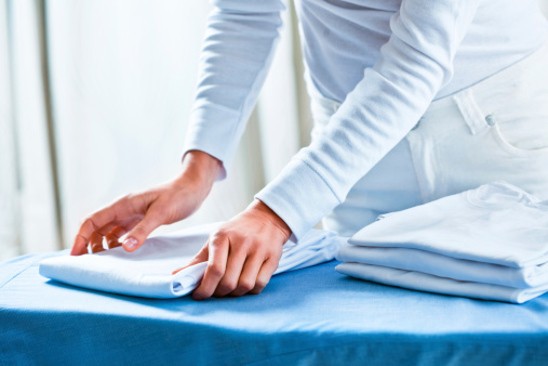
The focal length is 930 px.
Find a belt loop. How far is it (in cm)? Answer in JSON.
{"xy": [470, 110], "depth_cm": 111.9}
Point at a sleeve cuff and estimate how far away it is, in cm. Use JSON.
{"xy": [298, 197], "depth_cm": 100.7}
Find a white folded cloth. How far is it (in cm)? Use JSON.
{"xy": [171, 258], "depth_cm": 107.5}
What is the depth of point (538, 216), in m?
0.98
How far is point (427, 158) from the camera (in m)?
1.13
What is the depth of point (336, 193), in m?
1.01
